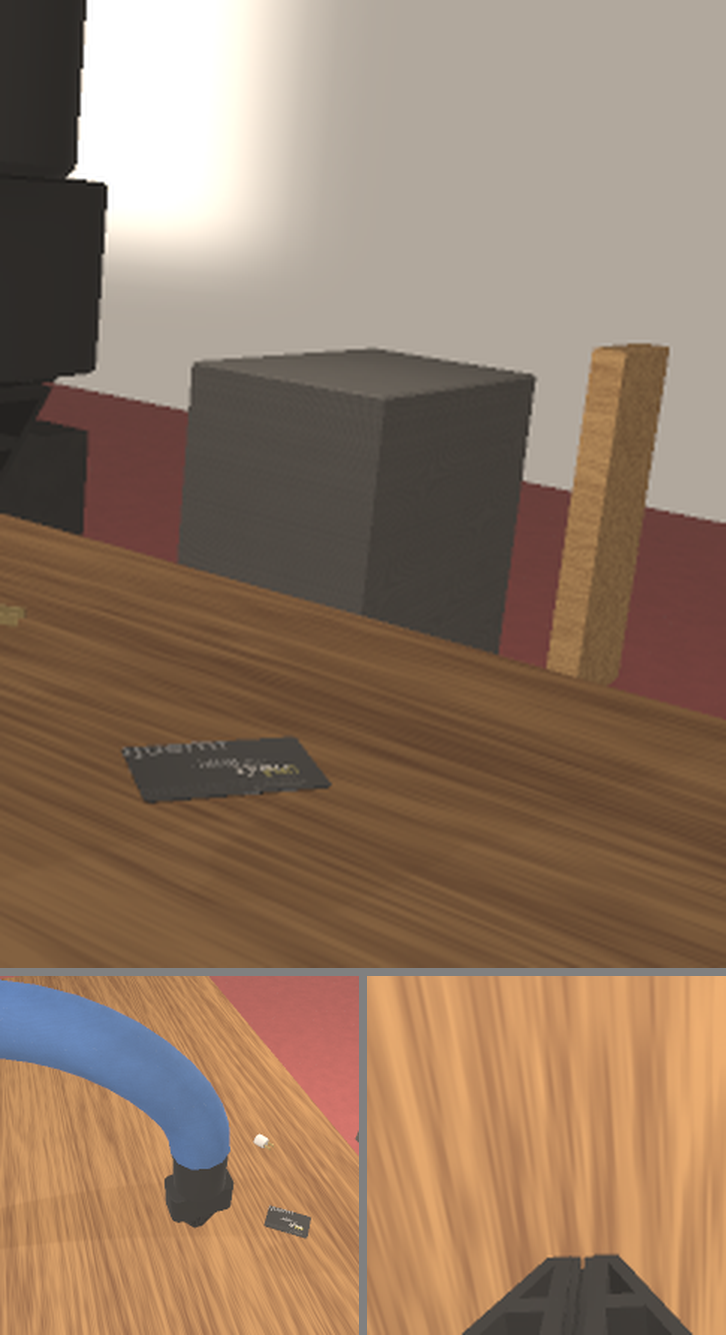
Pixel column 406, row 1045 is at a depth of 24 centimeters.
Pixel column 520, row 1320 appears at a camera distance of 10 centimeters.
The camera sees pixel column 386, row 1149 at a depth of 26 centimeters.
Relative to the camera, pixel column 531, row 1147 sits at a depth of 26 centimeters.
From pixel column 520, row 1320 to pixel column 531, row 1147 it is 16 centimeters.
